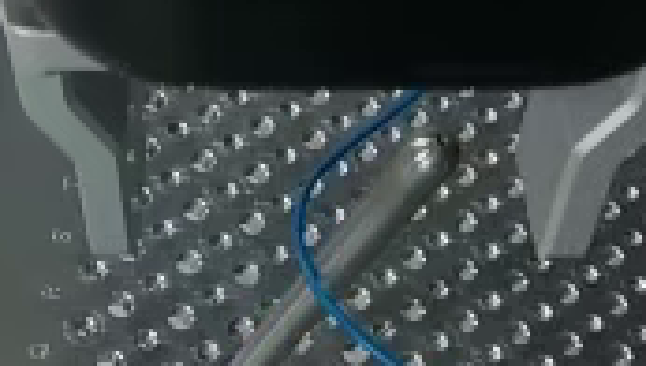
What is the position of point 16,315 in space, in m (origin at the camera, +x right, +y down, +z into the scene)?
(-0.095, 0.041, 0.347)

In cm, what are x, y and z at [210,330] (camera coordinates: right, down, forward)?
(-3.6, 4.8, 36.6)

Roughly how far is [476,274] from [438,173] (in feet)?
0.605

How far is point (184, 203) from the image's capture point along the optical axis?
385 mm

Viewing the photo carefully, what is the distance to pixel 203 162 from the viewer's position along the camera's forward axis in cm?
39.6

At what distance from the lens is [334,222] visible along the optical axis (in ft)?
1.320

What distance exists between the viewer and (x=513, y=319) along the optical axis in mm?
408

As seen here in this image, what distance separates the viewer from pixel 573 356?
409 mm

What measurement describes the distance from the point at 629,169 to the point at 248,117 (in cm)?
15.8

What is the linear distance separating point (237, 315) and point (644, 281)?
0.162m

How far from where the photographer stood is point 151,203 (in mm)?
381

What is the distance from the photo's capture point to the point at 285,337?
1.024ft

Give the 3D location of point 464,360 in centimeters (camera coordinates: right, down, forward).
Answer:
(4.8, 6.1, 39.3)

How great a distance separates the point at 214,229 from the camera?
384 mm

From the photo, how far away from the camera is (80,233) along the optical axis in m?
0.367
